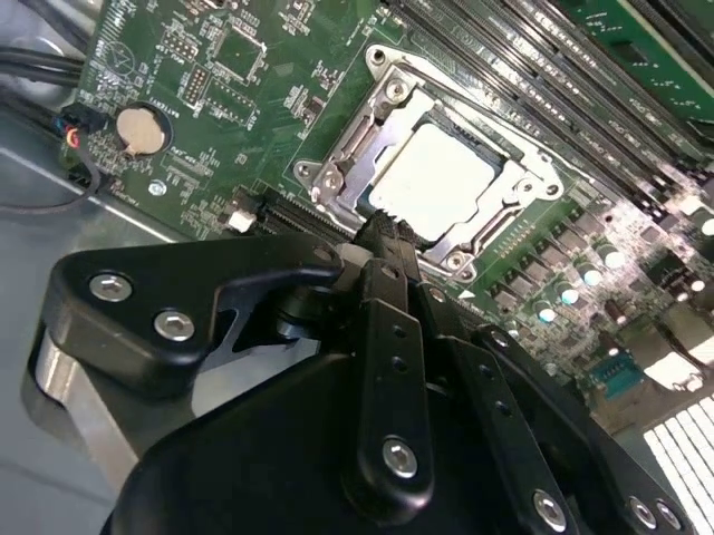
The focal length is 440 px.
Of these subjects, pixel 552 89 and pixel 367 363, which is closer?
pixel 367 363

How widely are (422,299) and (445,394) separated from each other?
1.34 inches

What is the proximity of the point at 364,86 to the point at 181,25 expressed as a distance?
73 mm

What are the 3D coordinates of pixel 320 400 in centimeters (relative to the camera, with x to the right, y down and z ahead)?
(-0.6, 2.3, 7.5)

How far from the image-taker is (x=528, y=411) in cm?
10.1

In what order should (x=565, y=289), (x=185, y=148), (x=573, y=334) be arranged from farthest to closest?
(x=573, y=334), (x=565, y=289), (x=185, y=148)

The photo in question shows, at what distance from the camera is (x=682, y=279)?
8.16 inches

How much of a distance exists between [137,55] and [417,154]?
118 millimetres

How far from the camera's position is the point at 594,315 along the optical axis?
22.9cm

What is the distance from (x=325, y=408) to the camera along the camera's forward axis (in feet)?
0.242

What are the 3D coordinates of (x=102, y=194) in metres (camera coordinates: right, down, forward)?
(-0.117, -0.033, 0.204)

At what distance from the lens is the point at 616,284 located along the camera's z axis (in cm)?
21.8

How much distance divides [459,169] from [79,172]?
165mm

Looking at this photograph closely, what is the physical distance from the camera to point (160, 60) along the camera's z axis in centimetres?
17.4

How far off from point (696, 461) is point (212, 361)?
0.223 metres

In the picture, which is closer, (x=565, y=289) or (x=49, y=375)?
(x=49, y=375)

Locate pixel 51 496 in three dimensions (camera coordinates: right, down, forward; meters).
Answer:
(-0.079, 0.060, 0.114)

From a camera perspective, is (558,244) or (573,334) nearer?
(558,244)

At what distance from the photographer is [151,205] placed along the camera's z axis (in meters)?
0.209

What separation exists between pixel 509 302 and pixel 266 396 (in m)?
0.175

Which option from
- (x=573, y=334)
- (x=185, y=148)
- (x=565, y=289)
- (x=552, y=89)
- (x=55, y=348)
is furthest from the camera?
(x=573, y=334)

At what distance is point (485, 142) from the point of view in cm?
17.9

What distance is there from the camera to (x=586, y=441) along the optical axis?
90 mm
